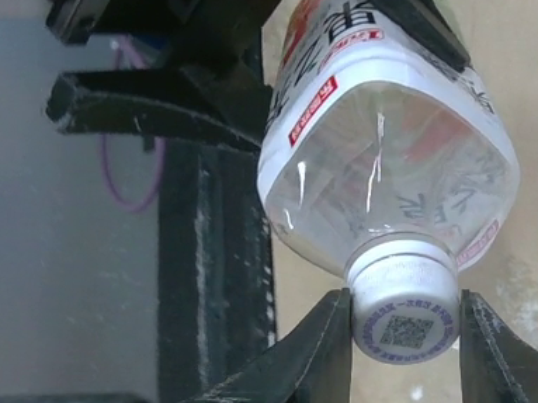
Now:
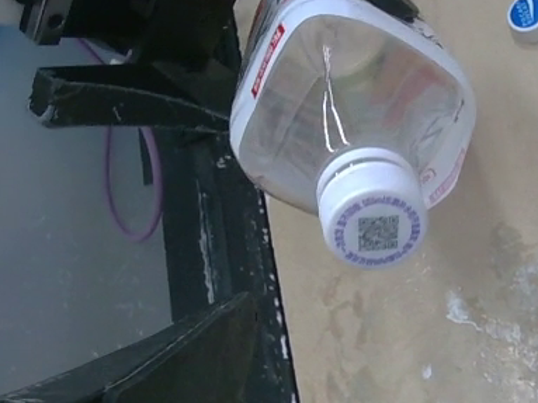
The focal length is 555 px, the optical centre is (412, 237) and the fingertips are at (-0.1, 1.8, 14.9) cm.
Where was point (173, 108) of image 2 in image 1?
[197, 124]
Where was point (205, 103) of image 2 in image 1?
[231, 121]
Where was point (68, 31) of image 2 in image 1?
[97, 31]
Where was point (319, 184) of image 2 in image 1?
[355, 265]
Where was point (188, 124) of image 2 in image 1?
[210, 140]
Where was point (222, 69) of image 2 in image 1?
[248, 73]
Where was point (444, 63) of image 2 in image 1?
[494, 139]
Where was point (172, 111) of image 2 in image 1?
[195, 127]
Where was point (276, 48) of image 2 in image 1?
[324, 102]
